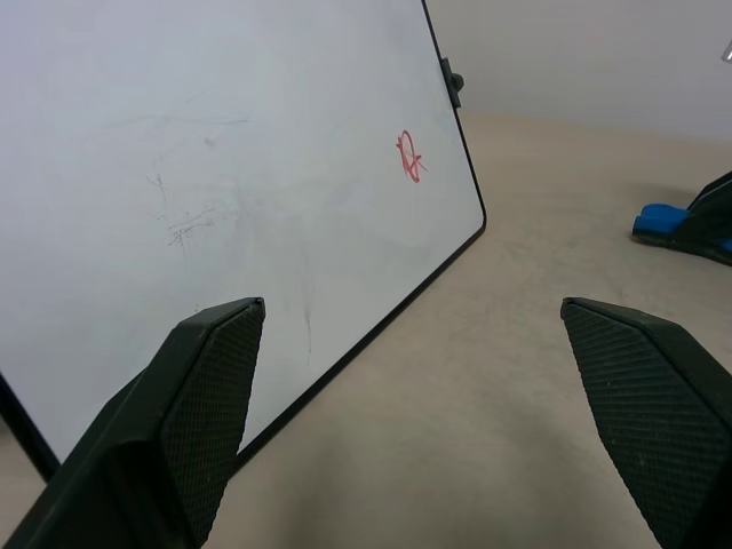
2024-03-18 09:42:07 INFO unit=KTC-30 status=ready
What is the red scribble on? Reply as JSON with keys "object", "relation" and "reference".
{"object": "red scribble", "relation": "on", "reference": "whiteboard"}
How far apart are the whiteboard @ [230, 172] and the point at [553, 195] in real space, point to point? Tell me briefly.
About 29.0 centimetres apart.
For this image, determine the depth of the whiteboard @ [230, 172]. Tell me briefly.
It's about 16.4 centimetres away.
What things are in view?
A whiteboard with a black edge and a few marks, a blue and black object, and two dark gripper fingers over a beige surface.
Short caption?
Marked whiteboard on a beige surface
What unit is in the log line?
KTC-30
Give me the range from the camera to the eraser @ [660, 221]. Tell me briefly.
The eraser @ [660, 221] sits about 28.3 centimetres away.
distance the drawings @ [407, 154] and the eraser @ [660, 221]
Tell me briefly.
Around 17.1 centimetres.
